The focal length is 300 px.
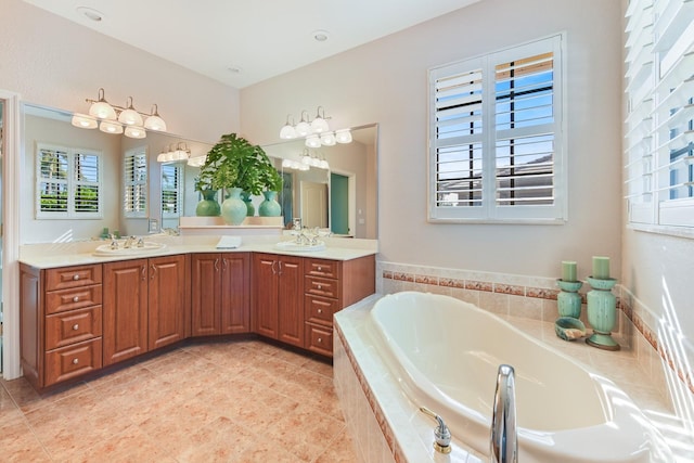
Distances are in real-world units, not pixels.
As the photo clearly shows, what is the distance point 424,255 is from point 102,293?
8.14 feet

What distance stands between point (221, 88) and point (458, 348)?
3.72 metres

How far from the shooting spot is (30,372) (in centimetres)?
212

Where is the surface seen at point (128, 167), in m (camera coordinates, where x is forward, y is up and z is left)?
(2.80, 0.59, 2.01)

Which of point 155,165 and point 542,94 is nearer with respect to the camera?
point 542,94

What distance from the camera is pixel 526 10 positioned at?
2.13 m

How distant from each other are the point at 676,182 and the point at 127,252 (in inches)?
135

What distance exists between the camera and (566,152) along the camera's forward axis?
6.54 feet

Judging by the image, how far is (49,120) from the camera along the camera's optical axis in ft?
7.90

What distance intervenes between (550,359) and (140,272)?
9.32 ft

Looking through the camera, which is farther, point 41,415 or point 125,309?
point 125,309

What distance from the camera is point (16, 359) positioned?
2.25 meters

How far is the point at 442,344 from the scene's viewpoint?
6.86 feet

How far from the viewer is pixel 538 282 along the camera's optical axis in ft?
6.91

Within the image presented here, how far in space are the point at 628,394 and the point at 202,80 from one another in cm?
426

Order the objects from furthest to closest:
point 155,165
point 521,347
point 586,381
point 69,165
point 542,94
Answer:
point 155,165 > point 69,165 > point 542,94 > point 521,347 > point 586,381

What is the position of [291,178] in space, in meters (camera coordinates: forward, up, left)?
(3.38, 0.59, 0.62)

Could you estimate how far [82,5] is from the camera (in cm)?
233

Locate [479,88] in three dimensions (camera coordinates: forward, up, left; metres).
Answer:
(2.28, 1.08, -1.00)

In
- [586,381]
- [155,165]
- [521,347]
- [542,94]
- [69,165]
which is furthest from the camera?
[155,165]

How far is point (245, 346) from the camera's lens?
112 inches

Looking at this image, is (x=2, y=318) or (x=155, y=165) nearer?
(x=2, y=318)

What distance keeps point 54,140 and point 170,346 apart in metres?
1.94
